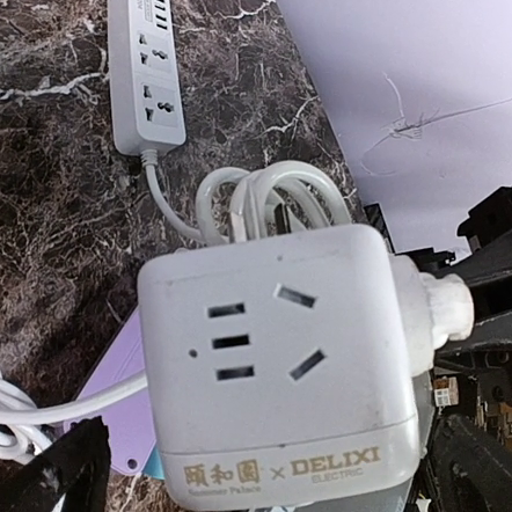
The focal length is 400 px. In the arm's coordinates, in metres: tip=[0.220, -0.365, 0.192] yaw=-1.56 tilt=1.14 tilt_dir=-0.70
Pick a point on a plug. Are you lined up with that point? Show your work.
Plug: pixel (282, 395)
Going straight down, the gripper lands at: (277, 446)
Error right in the picture ≈ -0.017 m
Error up in the picture ≈ 0.015 m
Picture right, in the arm's axes = (cos(yaw), sin(yaw)) = (cos(-1.56), sin(-1.56)) = (0.011, -1.000)
Picture up, in the arm's axes = (-sin(yaw), cos(yaw)) = (1.000, 0.011)
Move = error right * picture right + error up * picture up = -0.017 * (0.011, -1.000) + 0.015 * (1.000, 0.011) = (0.015, 0.017) m
Target = tip + move = (0.220, -0.365) + (0.015, 0.017) = (0.235, -0.348) m
Distance to move = sqrt(0.015^2 + 0.017^2) = 0.023 m
Lined up (within 0.02 m)? 0.023 >= 0.02, so no
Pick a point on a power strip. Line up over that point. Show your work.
Power strip: pixel (145, 83)
Going straight down, the gripper lands at: (277, 446)
Error right in the picture ≈ 0.040 m (measured in the arm's xy plane; from this camera angle, the point appears left of the landing spot)
Error up in the picture ≈ 0.224 m
Picture right, in the arm's axes = (cos(yaw), sin(yaw)) = (cos(-1.56), sin(-1.56)) = (0.011, -1.000)
Picture up, in the arm's axes = (-sin(yaw), cos(yaw)) = (1.000, 0.011)
Move = error right * picture right + error up * picture up = 0.040 * (0.011, -1.000) + 0.224 * (1.000, 0.011) = (0.224, -0.038) m
Target = tip + move = (0.220, -0.365) + (0.224, -0.038) = (0.444, -0.403) m
Distance to move = sqrt(0.224^2 + (-0.038)^2) = 0.227 m
Lined up before the move (within 0.02 m)? 0.227 >= 0.02, so no
